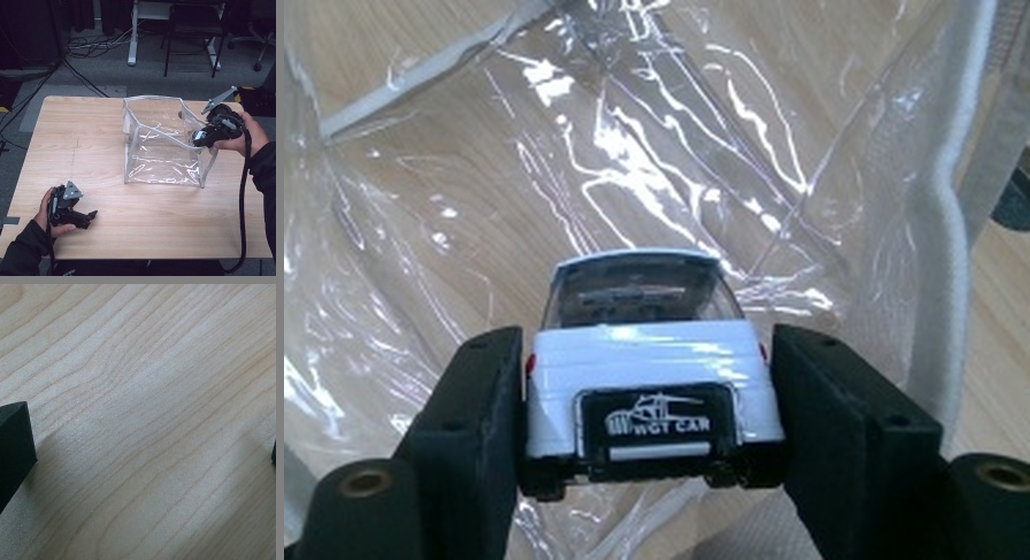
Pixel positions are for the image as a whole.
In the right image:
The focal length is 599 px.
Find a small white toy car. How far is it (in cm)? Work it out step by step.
Position in the image: (647, 372)
Edges: (524, 380), (765, 364)
Apparent size = √((765 − 524)² + (380 − 364)²) = 242 px
Physical size ≈ 3.8 cm
Depth = focal length × physical size ÷ apparent size = 599 × 3.8 ÷ 242 = 9.4 cm
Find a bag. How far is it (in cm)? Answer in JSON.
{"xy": [425, 220], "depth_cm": 28.3}
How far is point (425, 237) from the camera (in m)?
0.282
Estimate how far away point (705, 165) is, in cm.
29.6
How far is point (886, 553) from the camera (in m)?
0.073
